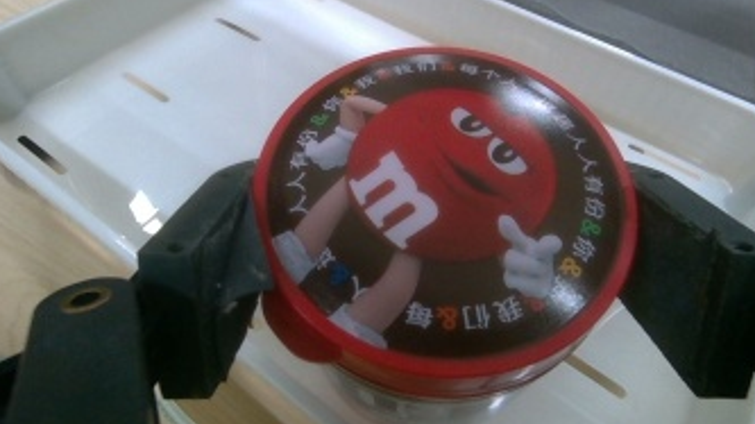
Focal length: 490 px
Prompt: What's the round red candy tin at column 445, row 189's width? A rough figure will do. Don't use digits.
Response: sixty-two millimetres

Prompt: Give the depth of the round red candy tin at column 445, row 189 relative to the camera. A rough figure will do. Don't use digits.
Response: eighty-two millimetres

